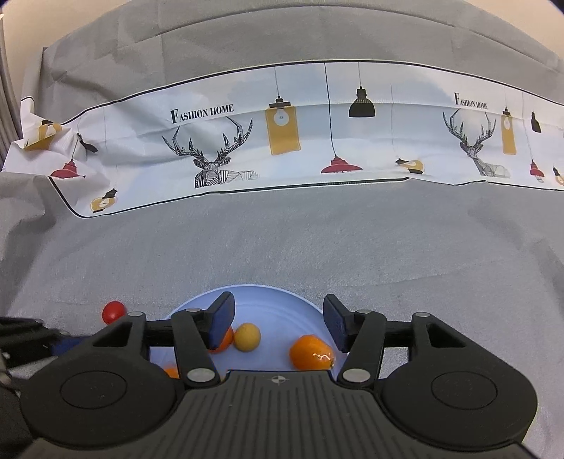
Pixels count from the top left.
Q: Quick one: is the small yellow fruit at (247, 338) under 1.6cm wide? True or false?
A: False
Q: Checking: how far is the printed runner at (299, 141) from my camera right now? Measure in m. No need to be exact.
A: 0.52m
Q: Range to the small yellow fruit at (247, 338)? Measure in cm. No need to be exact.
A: 24cm
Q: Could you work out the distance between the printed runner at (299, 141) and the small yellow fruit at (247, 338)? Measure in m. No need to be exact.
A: 0.42m
